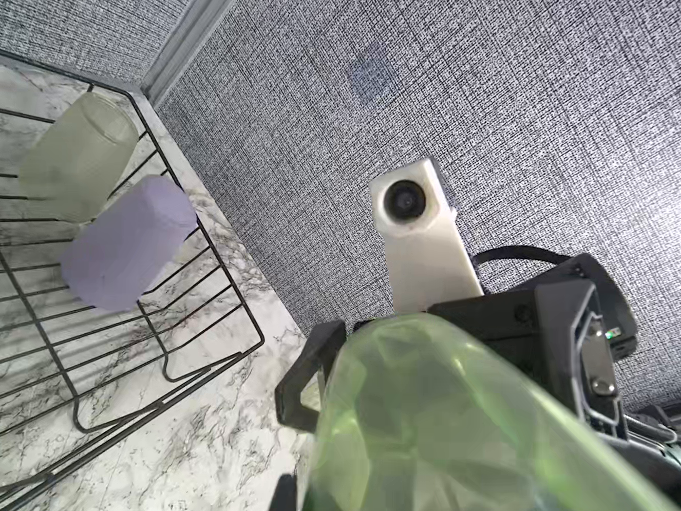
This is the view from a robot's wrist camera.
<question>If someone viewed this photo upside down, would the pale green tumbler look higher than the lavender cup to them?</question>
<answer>no</answer>
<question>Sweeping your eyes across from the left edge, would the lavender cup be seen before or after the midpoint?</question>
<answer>before</answer>
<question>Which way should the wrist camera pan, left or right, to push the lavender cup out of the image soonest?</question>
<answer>right</answer>
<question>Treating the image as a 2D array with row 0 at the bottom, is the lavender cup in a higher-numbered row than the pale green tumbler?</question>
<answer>no</answer>
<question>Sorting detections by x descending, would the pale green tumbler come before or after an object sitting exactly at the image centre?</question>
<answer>after</answer>
